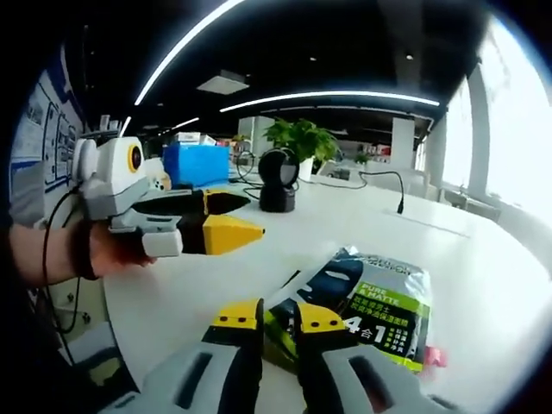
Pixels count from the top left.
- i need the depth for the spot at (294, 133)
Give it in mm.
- Depth: 780 millimeters.
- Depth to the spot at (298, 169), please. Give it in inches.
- 16 inches or so.
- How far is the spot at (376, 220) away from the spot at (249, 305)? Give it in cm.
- Roughly 38 centimeters in a straight line.
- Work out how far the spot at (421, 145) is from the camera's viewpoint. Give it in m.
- Approximately 4.53 meters.
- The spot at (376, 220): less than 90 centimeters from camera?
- Yep
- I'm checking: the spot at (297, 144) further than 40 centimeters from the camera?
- Yep
